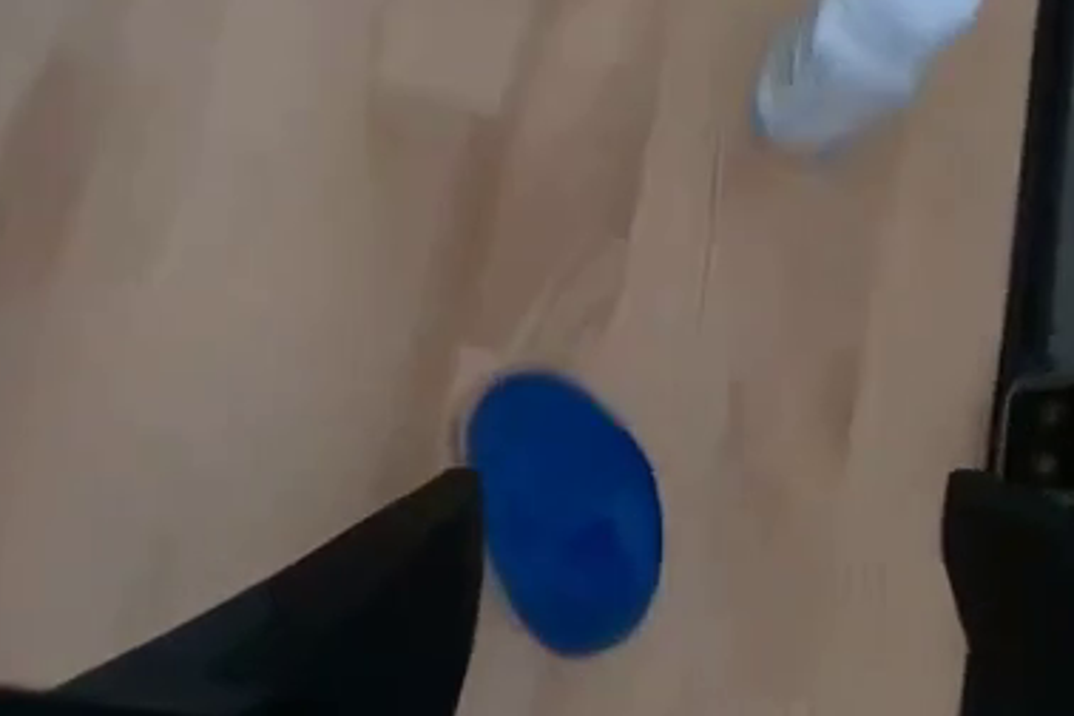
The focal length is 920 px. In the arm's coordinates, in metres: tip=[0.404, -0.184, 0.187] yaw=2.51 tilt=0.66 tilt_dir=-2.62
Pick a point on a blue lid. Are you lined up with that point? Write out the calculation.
Blue lid: pixel (566, 512)
Where the gripper would land if lowered straight down: (547, 549)
Offset right in the image ≈ 0.004 m
Offset up in the image ≈ 0.009 m
Image right, in the arm's axes = (cos(yaw), sin(yaw)) = (cos(2.51), sin(2.51)) = (-0.807, 0.590)
Image up, in the arm's axes = (-sin(yaw), cos(yaw)) = (-0.590, -0.807)
Move = offset right × image right + offset up × image up = 0.004 × (-0.807, 0.590) + 0.009 × (-0.590, -0.807) = (-0.009, -0.005) m
Goal = tip + move = (0.404, -0.184) + (-0.009, -0.005) = (0.395, -0.189) m
Length of the move = √((-0.009)² + (-0.005)²) = 0.010 m
Lined up (within 0.02 m)? 0.010 < 0.02, so yes
